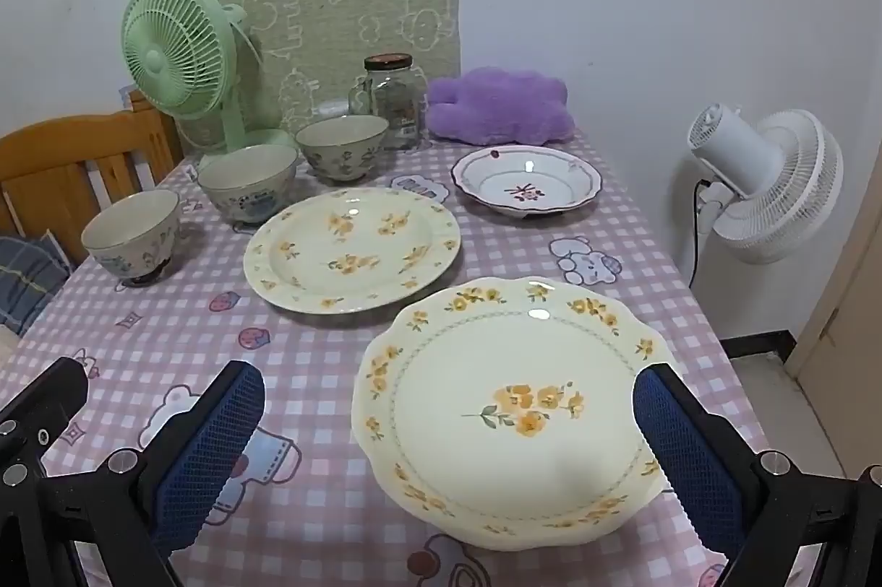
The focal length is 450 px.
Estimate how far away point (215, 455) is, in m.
0.08
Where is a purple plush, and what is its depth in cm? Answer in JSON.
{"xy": [489, 104], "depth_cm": 64.4}
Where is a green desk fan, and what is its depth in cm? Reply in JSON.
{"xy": [180, 52], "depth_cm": 46.1}
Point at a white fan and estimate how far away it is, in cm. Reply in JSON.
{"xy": [778, 170], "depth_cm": 56.3}
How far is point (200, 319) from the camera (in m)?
0.37
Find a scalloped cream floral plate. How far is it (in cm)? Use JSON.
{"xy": [493, 420], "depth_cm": 27.6}
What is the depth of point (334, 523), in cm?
21.8
